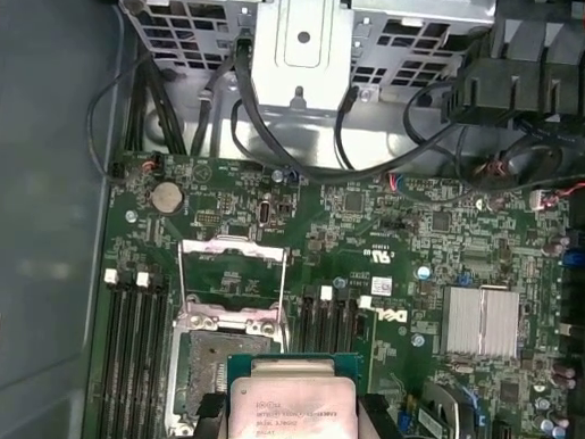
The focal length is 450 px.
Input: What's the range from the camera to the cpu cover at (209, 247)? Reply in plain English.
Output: The cpu cover at (209, 247) has a depth from the camera of 29.1 centimeters.
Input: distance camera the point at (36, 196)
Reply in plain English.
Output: The point at (36, 196) lies at roughly 20.9 centimeters from the camera.
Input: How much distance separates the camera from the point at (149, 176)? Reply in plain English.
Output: The depth of the point at (149, 176) is 29.8 centimeters.
